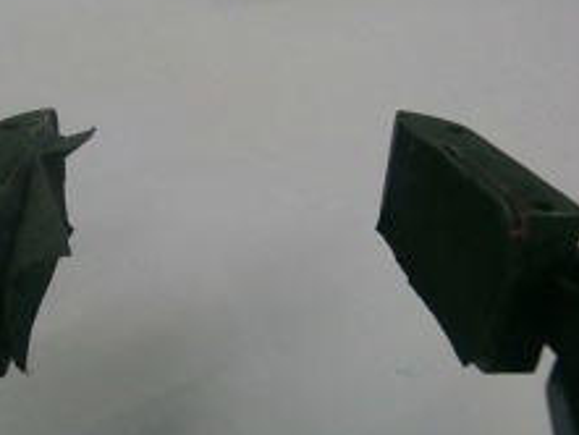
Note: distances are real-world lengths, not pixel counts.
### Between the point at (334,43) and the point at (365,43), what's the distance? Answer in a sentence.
Between the point at (334,43) and the point at (365,43), the distance is 0.6 inches.

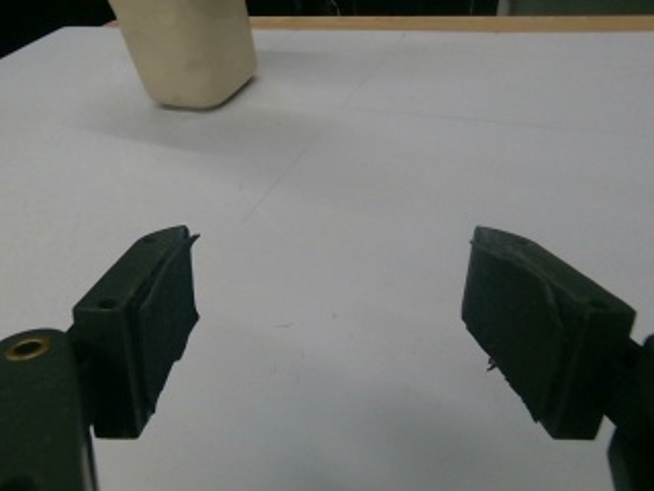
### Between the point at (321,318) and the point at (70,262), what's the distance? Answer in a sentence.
Between the point at (321,318) and the point at (70,262), the distance is 5.9 inches.

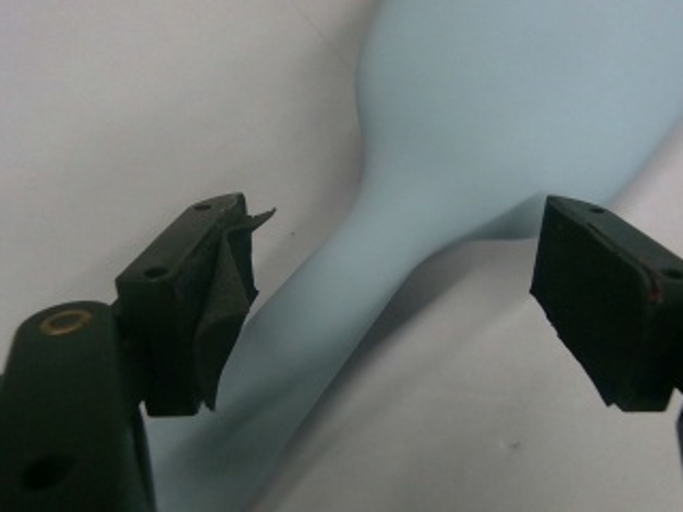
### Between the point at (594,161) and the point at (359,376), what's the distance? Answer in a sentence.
Between the point at (594,161) and the point at (359,376), the distance is 3.2 inches.

